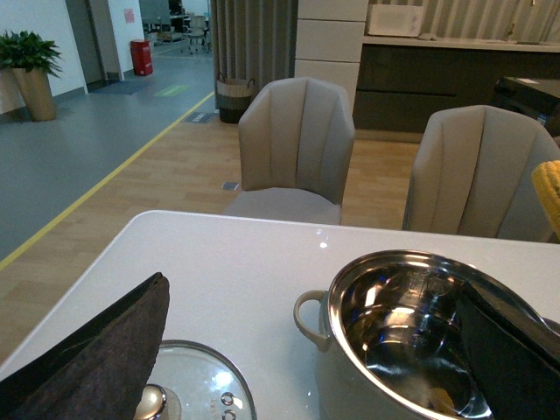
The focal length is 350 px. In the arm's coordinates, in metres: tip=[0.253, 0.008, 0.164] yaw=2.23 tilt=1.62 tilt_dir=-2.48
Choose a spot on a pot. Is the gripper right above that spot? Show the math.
Pot: at (412, 332)
Where the gripper would land: below the image
Offset right in the image ~ 0.178 m
Offset up in the image ~ 0.261 m
Image right, in the arm's axes = (cos(yaw), sin(yaw)) = (cos(2.23), sin(2.23)) = (-0.612, 0.790)
Image up, in the arm's axes = (-sin(yaw), cos(yaw)) = (-0.790, -0.612)
Move = offset right * image right + offset up * image up = 0.178 * (-0.612, 0.790) + 0.261 * (-0.790, -0.612) = (-0.315, -0.019) m
Target = tip + move = (0.253, 0.008) + (-0.315, -0.019) = (-0.062, -0.011) m
Length of the move = sqrt((-0.315)**2 + (-0.019)**2) = 0.316 m
Lined up (within 0.02 m)? 0.316 >= 0.02, so no
